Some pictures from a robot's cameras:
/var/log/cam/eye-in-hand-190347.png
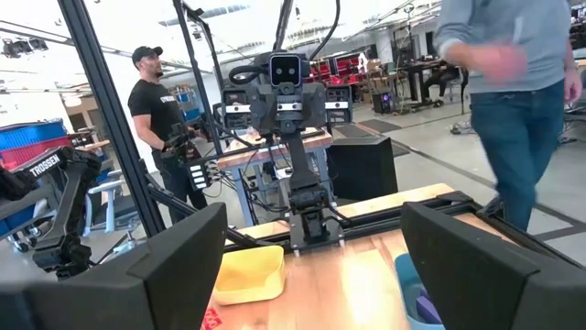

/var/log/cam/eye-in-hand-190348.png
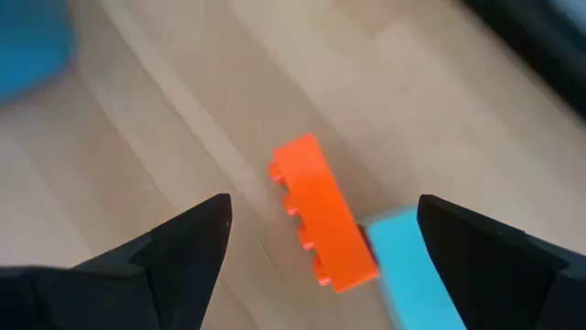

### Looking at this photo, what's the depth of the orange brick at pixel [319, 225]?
The camera is 0.12 m from the orange brick at pixel [319, 225].

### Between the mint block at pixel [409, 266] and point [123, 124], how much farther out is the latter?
My estimate is 0.05 m.

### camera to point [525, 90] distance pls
Point [525, 90] sits about 0.16 m away.

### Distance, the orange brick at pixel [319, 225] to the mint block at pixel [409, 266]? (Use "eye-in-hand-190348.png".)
They're about 0.04 m apart.

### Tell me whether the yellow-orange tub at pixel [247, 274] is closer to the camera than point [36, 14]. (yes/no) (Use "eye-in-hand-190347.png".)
Yes

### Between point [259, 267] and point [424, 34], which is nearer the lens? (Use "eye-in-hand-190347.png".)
Point [259, 267], I think.

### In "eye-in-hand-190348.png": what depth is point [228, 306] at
Roughly 0.15 m.

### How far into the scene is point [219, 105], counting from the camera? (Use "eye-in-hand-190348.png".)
Approximately 0.16 m.

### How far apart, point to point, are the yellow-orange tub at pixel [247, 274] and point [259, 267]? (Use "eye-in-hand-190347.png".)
Straight line: 0.03 m.

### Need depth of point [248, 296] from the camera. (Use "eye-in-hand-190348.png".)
Around 0.15 m.

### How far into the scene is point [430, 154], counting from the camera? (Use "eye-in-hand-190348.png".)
It's roughly 0.16 m from the lens.

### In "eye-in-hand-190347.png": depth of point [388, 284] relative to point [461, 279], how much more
0.44 m farther.

